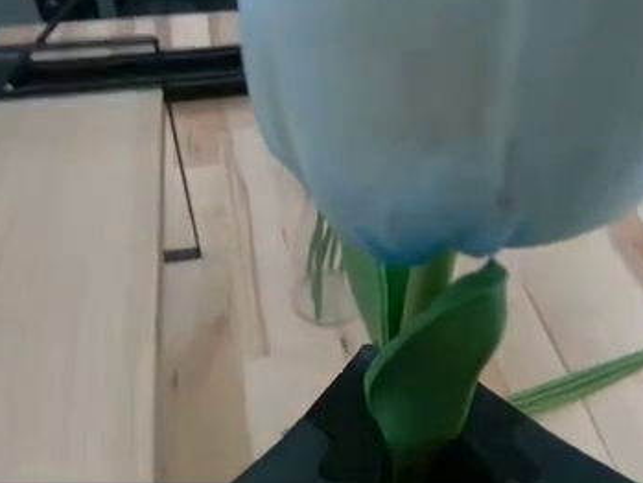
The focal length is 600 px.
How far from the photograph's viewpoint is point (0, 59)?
64.4cm

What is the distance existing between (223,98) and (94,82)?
13.2 centimetres

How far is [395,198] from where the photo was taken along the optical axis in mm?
68

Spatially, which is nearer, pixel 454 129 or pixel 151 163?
pixel 454 129

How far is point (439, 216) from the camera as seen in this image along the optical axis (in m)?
0.068

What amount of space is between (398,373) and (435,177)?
2.6 cm

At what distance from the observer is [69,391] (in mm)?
230

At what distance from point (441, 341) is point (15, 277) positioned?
0.248m

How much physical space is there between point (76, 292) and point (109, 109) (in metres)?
0.137

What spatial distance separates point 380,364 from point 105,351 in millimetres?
193

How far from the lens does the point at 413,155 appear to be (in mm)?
65

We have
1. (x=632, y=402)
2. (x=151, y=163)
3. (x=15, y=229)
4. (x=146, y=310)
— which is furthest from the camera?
(x=632, y=402)

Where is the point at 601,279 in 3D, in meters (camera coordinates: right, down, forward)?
(0.221, 0.030, 0.458)

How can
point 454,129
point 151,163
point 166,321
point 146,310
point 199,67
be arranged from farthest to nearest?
point 199,67 > point 166,321 > point 151,163 > point 146,310 > point 454,129

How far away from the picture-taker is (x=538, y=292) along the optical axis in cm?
45.0

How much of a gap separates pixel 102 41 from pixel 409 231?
0.702m

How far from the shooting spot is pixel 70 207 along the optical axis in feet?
0.989

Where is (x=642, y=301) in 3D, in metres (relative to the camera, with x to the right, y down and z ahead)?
(0.245, 0.046, 0.442)

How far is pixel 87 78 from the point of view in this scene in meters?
0.634

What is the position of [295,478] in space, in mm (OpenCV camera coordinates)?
(-3, 24, 60)

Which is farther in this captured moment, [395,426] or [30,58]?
[30,58]

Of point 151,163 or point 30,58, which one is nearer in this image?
point 151,163

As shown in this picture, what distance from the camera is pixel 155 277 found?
270mm
